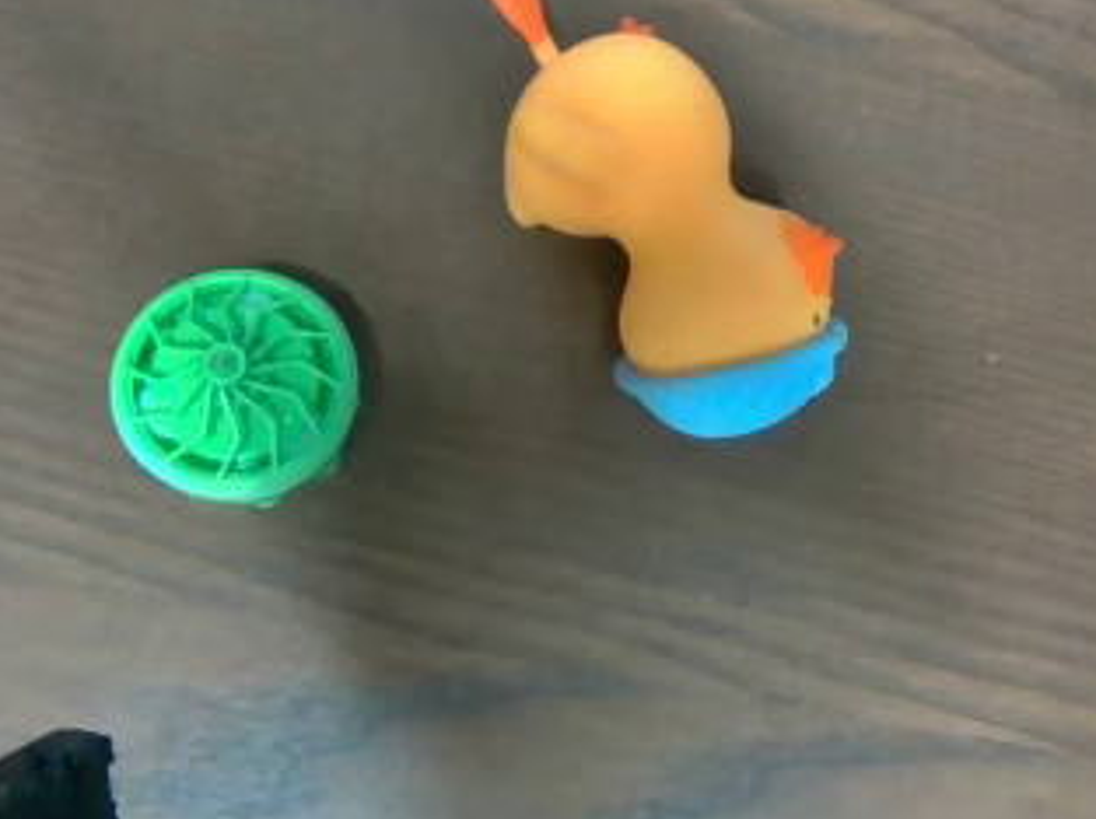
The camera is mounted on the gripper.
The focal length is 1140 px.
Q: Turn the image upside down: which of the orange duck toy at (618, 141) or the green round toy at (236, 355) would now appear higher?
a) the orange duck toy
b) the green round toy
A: b) the green round toy
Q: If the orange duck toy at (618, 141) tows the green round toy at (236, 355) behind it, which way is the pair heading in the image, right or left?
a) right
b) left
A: a) right
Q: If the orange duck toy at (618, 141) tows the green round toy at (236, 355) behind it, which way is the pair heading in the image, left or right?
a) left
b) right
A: b) right
